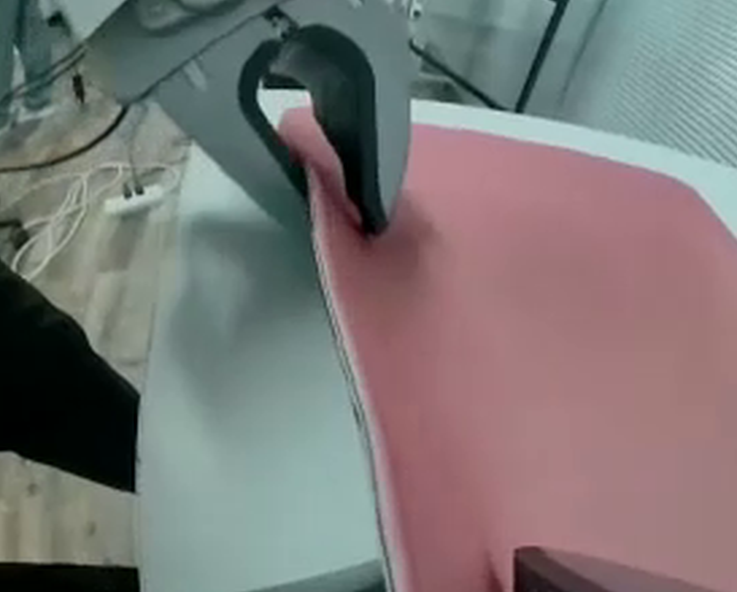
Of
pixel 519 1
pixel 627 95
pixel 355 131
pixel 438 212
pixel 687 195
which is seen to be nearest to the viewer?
pixel 355 131

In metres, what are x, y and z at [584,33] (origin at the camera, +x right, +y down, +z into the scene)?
(0.798, -1.113, 1.394)

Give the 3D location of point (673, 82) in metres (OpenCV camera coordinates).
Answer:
(0.898, -0.724, 0.995)

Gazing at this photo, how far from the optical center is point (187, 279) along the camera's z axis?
0.667ft

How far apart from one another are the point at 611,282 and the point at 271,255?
0.601ft

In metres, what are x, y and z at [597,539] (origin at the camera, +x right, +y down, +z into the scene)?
(0.077, 0.086, 0.111)

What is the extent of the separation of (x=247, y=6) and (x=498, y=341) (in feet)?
0.535

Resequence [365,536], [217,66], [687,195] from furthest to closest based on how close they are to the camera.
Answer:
[687,195]
[217,66]
[365,536]

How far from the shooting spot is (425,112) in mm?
357

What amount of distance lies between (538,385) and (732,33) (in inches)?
53.30

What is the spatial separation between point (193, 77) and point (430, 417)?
0.152 meters

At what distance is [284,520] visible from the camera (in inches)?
5.08

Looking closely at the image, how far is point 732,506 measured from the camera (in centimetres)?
10.9

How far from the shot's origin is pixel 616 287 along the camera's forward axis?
19.6cm

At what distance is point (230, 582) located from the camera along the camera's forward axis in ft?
0.373

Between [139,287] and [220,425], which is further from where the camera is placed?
[139,287]

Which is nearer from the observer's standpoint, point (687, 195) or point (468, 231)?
point (468, 231)

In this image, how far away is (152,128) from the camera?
6.133 ft

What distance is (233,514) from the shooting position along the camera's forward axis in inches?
5.09

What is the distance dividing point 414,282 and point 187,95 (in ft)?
0.379

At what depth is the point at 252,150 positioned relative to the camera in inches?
6.54

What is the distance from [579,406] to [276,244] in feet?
0.556

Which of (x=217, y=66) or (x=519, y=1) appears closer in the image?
(x=217, y=66)
